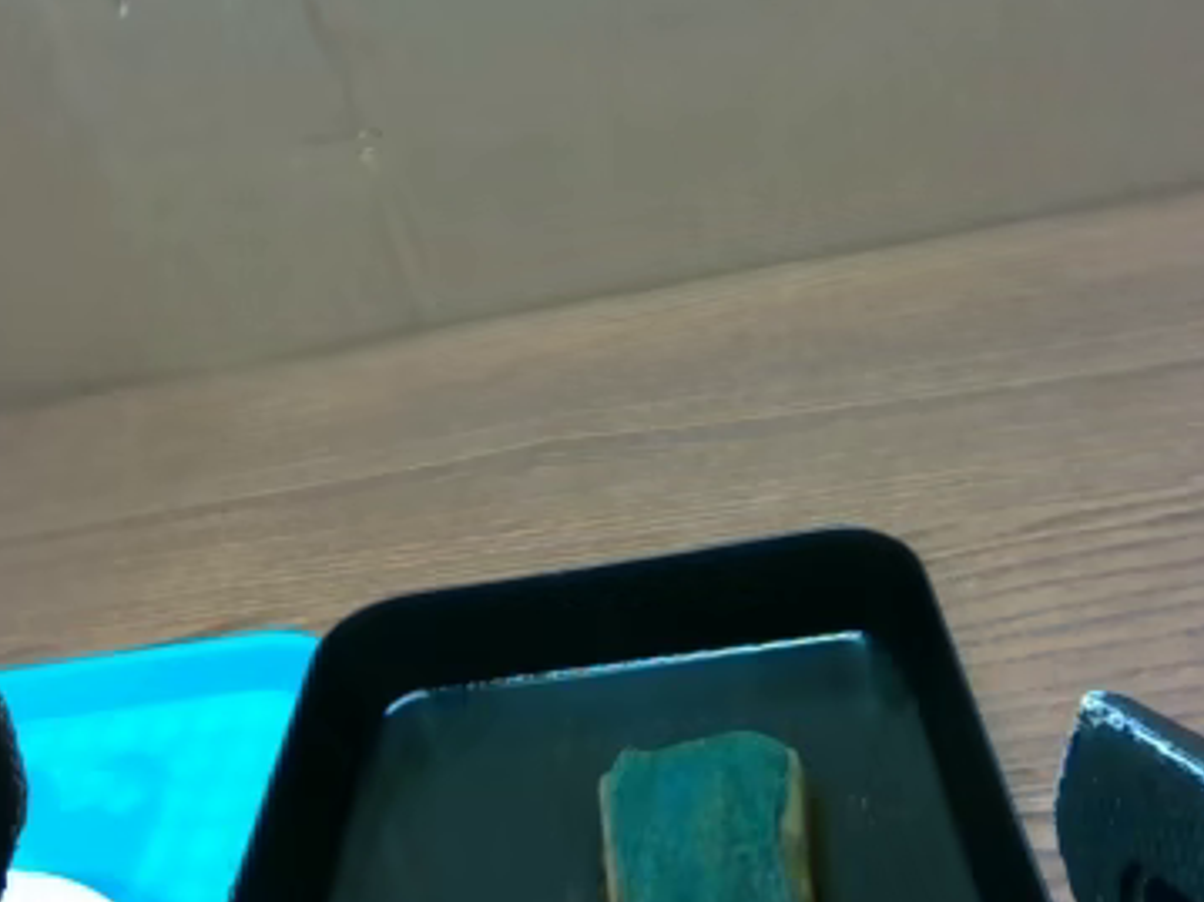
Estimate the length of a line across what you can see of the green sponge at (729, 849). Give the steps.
True span ~ 4.9 cm
Endpoints: (604, 862), (801, 842)
Apparent span = sqrt((801 - 604)**2 + (862 - 842)**2) = 198 px
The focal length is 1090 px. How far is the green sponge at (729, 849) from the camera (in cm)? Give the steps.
Depth = focal length * true span / apparent span = 1090 * 4.9 / 198 = 27.0 cm
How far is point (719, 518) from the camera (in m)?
0.423
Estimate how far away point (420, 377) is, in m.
0.602
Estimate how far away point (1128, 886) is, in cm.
8.4
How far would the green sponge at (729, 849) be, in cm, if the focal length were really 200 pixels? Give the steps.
Depth = focal length * true span / apparent span = 200 * 4.9 / 198 = 4.9 cm
